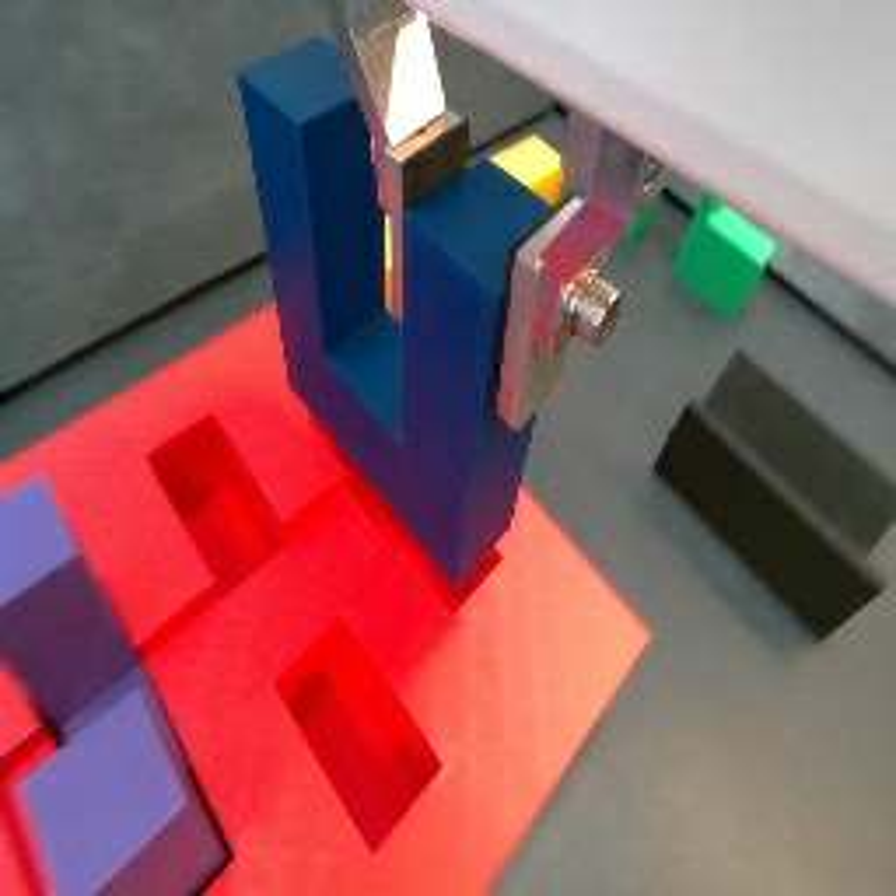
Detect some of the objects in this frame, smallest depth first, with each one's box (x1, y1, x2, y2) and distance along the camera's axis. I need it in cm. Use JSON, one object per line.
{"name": "purple block", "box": [18, 690, 228, 896], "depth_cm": 13.6}
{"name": "purple block", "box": [0, 480, 136, 728], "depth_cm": 17.7}
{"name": "red board with slots", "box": [0, 312, 648, 896], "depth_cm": 25.1}
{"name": "green block", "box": [672, 196, 777, 318], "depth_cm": 43.2}
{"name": "yellow block", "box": [490, 136, 564, 203], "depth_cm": 45.1}
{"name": "green block", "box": [626, 196, 662, 238], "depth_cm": 48.6}

